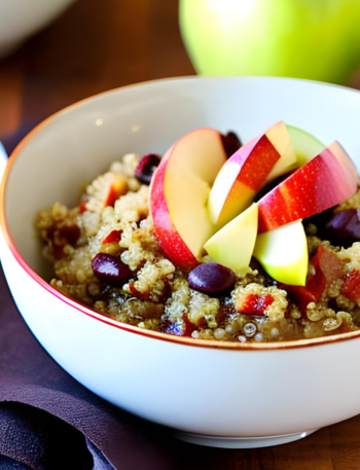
[INFO] the apple slice @ (186, 194) physical width: 0.9 inches
[INFO] the apple slice @ (186, 194) actual length: 2.2 inches
[INFO] the dried cranberry @ (212, 279) length estimate: 0.7 inches
